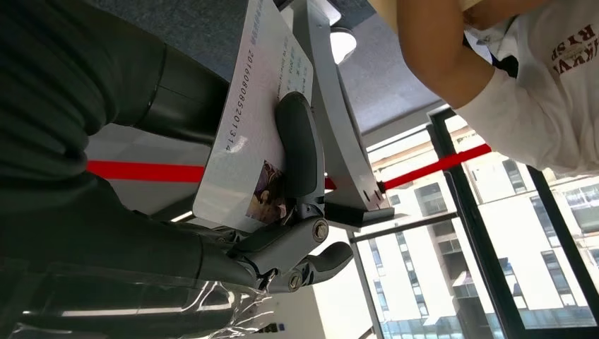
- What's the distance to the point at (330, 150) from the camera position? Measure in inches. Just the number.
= 50.2
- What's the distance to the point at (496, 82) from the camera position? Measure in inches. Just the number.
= 21.7
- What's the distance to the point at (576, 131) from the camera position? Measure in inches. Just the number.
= 22.7
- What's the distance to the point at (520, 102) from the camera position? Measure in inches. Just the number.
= 22.6
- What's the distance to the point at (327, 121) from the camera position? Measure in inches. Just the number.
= 49.9
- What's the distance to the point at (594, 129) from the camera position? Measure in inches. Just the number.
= 21.9
